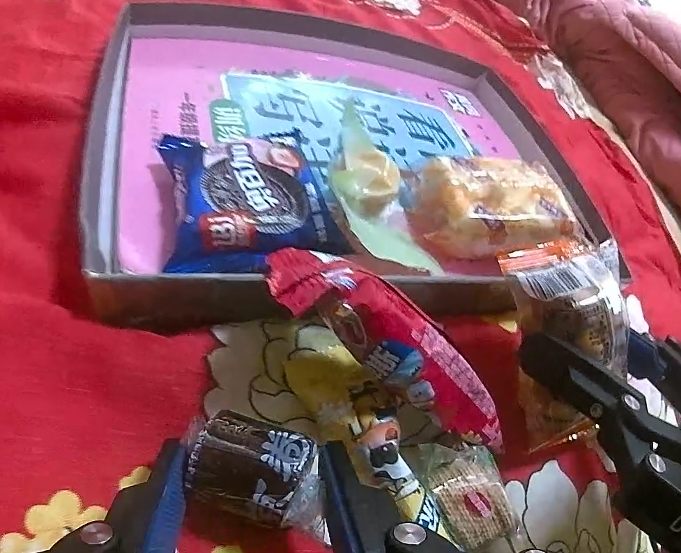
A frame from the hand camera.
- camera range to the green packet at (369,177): 184 millimetres
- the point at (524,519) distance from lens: 154 millimetres
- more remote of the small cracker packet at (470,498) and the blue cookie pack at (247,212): the blue cookie pack
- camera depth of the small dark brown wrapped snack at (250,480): 99 millimetres
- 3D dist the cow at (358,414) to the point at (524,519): 98 millimetres
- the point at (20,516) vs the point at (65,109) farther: the point at (65,109)
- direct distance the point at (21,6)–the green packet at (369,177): 313 millimetres
